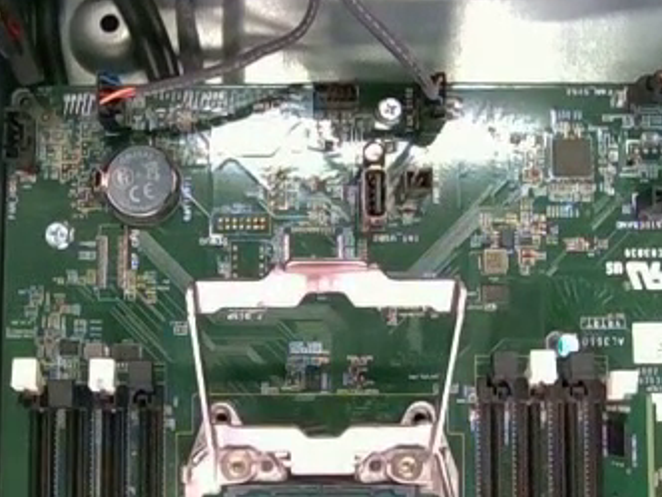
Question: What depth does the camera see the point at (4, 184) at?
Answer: 22.7 cm.

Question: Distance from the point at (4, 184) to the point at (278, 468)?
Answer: 11.3 cm.

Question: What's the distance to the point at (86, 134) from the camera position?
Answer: 22.9 cm.

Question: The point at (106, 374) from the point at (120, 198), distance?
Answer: 5.1 cm.

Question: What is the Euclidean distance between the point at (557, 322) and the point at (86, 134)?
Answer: 14.5 cm.

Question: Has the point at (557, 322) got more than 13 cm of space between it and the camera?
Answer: Yes.

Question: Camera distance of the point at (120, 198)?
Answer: 22.1 cm.

